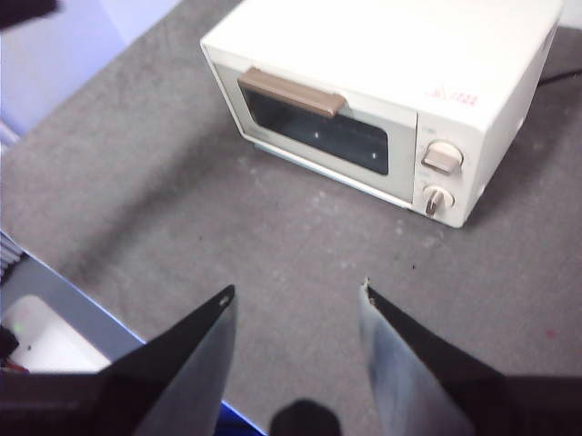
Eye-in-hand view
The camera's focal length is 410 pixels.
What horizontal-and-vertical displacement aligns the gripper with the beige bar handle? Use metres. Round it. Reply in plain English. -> Slide 0.02 metres right and 0.03 metres up.
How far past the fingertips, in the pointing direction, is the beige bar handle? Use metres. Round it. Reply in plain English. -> 0.33 metres forward.
